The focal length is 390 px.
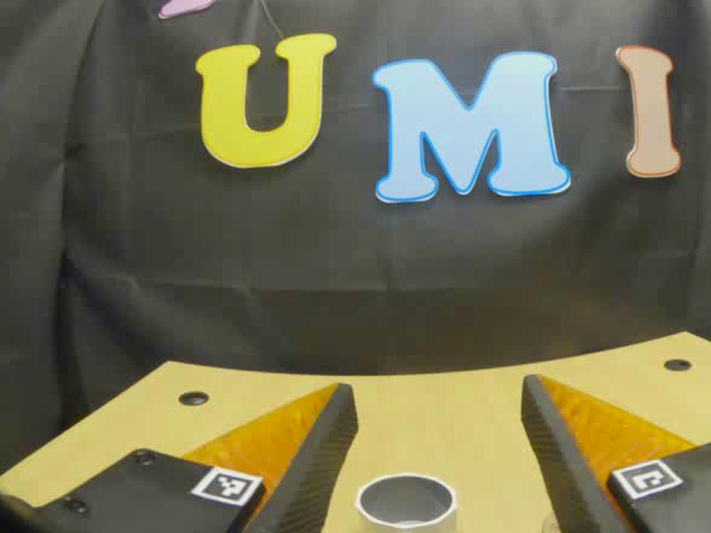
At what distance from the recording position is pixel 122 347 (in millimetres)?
841

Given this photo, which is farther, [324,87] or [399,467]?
[324,87]

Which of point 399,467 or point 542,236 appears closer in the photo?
point 399,467

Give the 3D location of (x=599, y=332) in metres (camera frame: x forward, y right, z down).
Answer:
(0.641, 0.464, 0.166)

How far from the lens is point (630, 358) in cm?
56.8

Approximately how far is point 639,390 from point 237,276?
74.6 cm

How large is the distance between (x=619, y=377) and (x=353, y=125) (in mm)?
688

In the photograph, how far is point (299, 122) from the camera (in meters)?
0.650

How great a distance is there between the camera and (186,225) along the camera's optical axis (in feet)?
2.425

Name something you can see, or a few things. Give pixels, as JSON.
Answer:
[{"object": "grey cylindrical cup", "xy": [408, 513]}]

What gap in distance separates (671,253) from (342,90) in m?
0.745

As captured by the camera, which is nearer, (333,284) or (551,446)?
(551,446)

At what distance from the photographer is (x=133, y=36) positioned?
27.06 inches

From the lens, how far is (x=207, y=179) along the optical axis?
713 millimetres

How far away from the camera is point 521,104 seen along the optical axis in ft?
1.882

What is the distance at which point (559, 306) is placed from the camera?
646 mm

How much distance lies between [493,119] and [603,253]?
13.88 inches

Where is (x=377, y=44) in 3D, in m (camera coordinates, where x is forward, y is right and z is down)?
(0.602, 0.022, -0.459)
